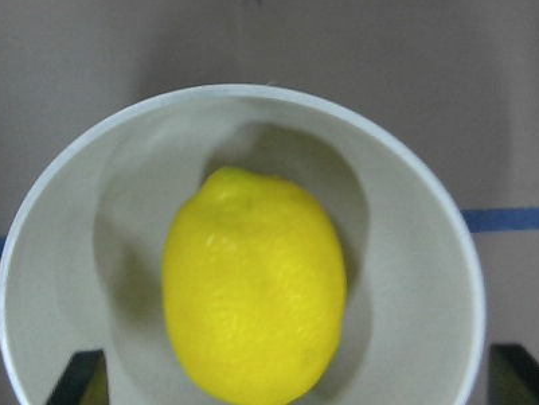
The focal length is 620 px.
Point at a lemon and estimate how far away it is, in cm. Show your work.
Location: (252, 269)
Edge pixels: (163, 280), (343, 303)
Size in the image = √((343 − 163)² + (303 − 280)²) = 181 px
Real size ≈ 6.4 cm
Distance = focal length × real size / size in the image = 620 × 6.4 / 181 = 21.9 cm
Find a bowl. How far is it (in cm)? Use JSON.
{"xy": [78, 283], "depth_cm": 23.0}
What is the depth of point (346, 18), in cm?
23.7
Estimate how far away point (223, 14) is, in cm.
23.9
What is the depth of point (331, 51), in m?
0.240
